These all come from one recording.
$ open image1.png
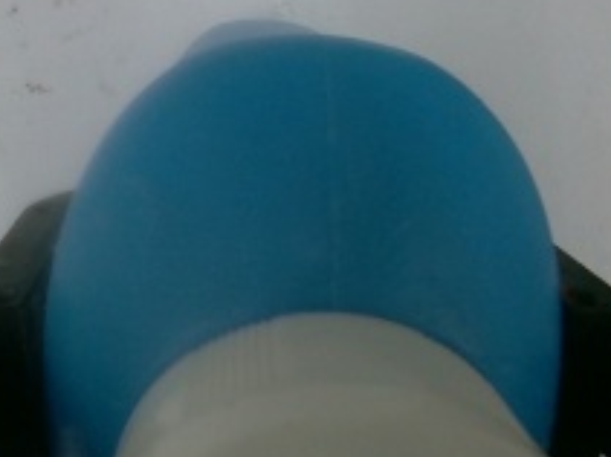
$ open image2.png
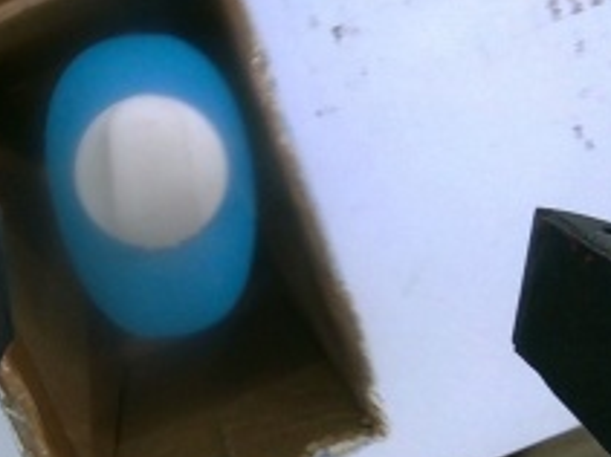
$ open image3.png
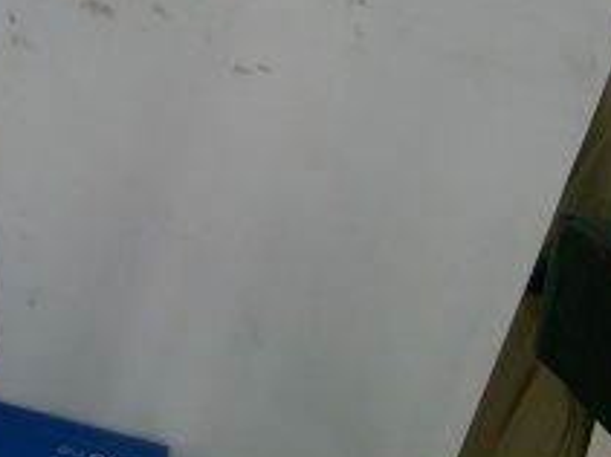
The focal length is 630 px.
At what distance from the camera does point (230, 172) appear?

0.286 m

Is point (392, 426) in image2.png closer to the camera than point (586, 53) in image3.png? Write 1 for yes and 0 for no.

0

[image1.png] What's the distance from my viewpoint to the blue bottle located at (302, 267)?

0.073 m

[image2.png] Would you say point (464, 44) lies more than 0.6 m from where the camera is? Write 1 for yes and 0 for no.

0

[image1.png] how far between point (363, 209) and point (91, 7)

0.165 m

